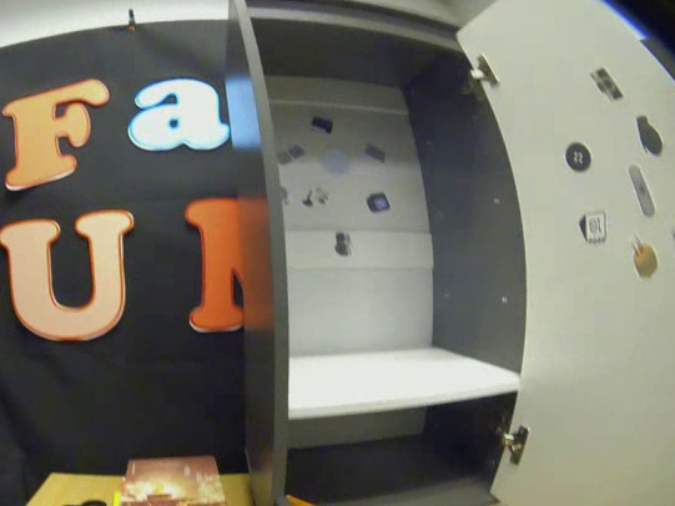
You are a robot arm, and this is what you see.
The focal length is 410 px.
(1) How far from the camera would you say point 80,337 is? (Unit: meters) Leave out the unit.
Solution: 0.706
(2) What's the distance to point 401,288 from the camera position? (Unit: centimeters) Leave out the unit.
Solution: 74.5
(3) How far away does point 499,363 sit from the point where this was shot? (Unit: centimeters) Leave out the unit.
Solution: 56.3
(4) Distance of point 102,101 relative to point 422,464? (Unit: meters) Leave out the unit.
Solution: 1.098
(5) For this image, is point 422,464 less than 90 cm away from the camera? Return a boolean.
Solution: true
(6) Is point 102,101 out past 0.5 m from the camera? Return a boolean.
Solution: true
